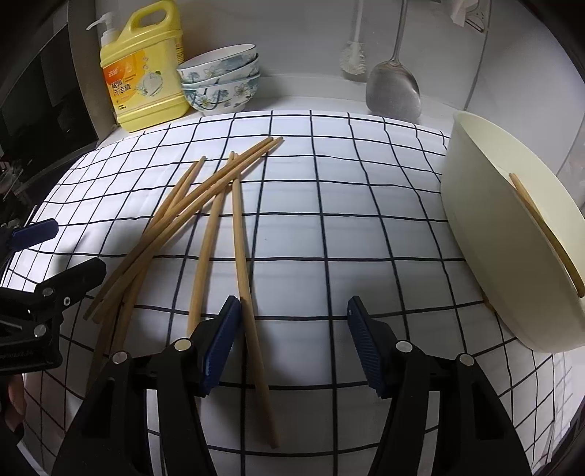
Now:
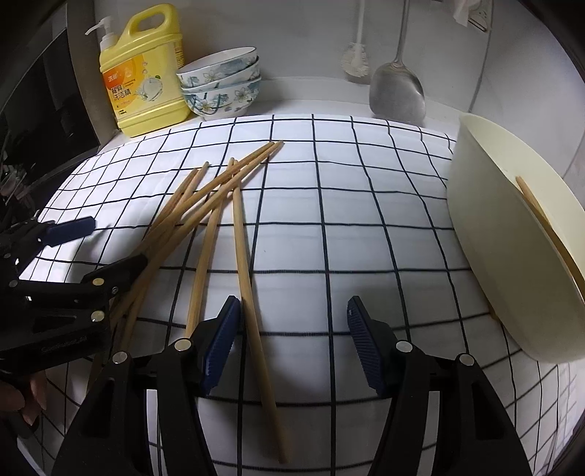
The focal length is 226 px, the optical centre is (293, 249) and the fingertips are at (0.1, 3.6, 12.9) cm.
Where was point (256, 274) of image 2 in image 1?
[256, 262]
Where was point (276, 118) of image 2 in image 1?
[274, 113]
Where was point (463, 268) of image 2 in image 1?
[457, 258]
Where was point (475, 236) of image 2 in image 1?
[469, 229]
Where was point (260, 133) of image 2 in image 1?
[259, 128]
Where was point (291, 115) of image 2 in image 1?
[289, 111]
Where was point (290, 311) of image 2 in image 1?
[290, 297]
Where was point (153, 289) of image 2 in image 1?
[156, 277]
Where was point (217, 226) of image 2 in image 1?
[219, 216]
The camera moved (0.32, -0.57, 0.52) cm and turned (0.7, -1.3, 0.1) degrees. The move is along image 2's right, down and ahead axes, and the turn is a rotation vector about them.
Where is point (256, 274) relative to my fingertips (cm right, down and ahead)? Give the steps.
Match in image 1: (256, 262)
Lens distortion: small
Corrected for the turn = (256, 262) rotated by (-0.7, 1.3, -0.1) degrees = (261, 265)
Parallax in y = 265 - 274 = -9 px, too small to triangulate
Depth ≈ 13.8 cm
Right of the camera = (x - centre x) × depth / focal length = (256 - 293) × 13.8 / 226 = -2.3 cm
Down from the camera = (y - centre y) × depth / focal length = (274 - 249) × 13.8 / 226 = 1.5 cm
From the fingertips = (right, down, depth) - fingertips = (-2.3, 1.5, 13.8) - (0.1, 3.6, 12.9) = (-2.4, -2.1, 0.9) cm
Would the fingertips close on that exact spot? maybe
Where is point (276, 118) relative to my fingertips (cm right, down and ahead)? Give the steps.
Match in image 1: (274, 113)
Lens distortion: too large to triangulate
Depth ≈ 23.8 cm
Right of the camera ≈ -2.1 cm
Down from the camera ≈ -15.9 cm
From the fingertips = (right, down, depth) - fingertips = (-2.1, -15.9, 23.8) - (0.1, 3.6, 12.9) = (-2.2, -19.5, 10.9) cm
Would the fingertips close on that exact spot? no
